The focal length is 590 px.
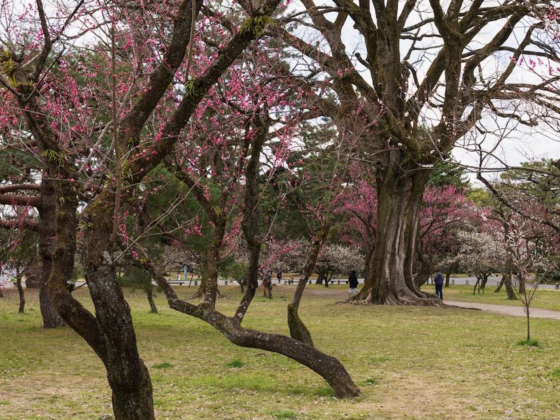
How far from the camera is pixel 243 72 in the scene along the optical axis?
1141 cm

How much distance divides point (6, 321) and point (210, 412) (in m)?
12.7

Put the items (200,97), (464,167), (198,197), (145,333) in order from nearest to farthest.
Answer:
1. (200,97)
2. (464,167)
3. (198,197)
4. (145,333)

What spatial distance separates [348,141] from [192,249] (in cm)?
742

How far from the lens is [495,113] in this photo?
10553 millimetres

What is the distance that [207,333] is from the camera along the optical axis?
52.6 feet

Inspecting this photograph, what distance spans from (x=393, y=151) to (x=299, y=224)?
1547cm

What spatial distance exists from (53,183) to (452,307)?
725 inches

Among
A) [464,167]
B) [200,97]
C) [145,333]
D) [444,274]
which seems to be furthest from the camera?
[444,274]

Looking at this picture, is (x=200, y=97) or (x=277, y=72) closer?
(x=200, y=97)

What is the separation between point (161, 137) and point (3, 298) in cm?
2536

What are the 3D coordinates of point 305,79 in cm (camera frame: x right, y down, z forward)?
(62, -317, 1437)

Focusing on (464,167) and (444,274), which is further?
(444,274)

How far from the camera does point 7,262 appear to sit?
51.1 ft

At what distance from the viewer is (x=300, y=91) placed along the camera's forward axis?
15.4 m

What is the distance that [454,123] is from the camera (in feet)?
43.8

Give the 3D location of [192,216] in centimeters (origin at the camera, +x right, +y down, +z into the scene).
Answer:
(-259, 18, 1791)

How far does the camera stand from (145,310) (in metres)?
22.7

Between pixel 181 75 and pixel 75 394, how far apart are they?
5.10 meters

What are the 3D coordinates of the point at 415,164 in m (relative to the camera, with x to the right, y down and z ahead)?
(4.75, -1.59, 20.45)

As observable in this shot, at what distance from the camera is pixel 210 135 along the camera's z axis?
32.7ft

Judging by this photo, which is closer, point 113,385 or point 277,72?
point 113,385

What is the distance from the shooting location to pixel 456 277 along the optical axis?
56.6m
